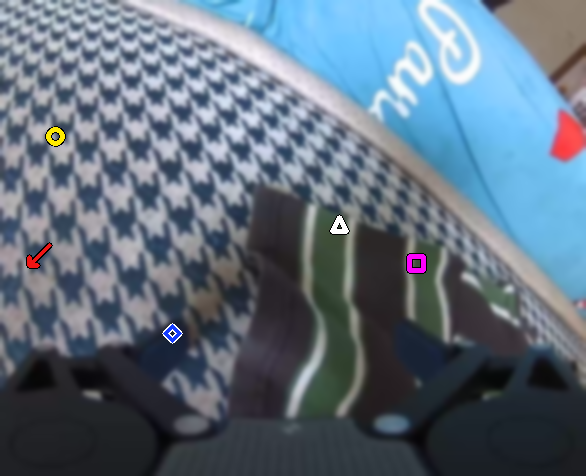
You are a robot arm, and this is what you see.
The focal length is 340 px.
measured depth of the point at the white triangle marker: 22.1 centimeters
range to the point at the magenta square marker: 23.1 centimeters
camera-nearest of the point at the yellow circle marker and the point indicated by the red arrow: The point indicated by the red arrow
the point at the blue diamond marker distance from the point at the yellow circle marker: 14.5 centimeters
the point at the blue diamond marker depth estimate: 12.0 centimeters
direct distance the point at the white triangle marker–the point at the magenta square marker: 6.4 centimeters
